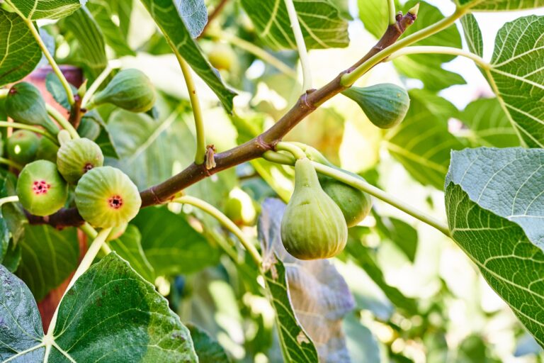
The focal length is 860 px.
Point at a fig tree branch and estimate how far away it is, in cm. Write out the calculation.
Position in the image: (251, 145)
Opposite edges: (30, 222), (415, 18)
Size in pixels = √((415 − 30)² + (222 − 18)²) = 436 px
Real size ≈ 28.3 cm
Distance from the camera = focal length × real size / size in pixels = 860 × 28.3 / 436 = 55.8 cm
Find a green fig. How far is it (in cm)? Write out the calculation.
Position in the image: (312, 218)
Opposite edges: (301, 159), (319, 258)
Size in pixels = √((319 − 301)² + (258 − 159)²) = 101 px
Real size ≈ 6.1 cm
Distance from the camera = focal length × real size / size in pixels = 860 × 6.1 / 101 = 51.9 cm
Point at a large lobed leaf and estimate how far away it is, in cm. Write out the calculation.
Position in the image: (520, 76)
Opposite edges: (518, 18), (529, 146)
Size in pixels = √((529 − 518)² + (146 − 18)²) = 128 px
Real size ≈ 9.1 cm
Distance from the camera = focal length × real size / size in pixels = 860 × 9.1 / 128 = 61.1 cm
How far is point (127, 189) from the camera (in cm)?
54.1
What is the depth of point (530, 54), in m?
0.597
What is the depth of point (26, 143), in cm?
62.2
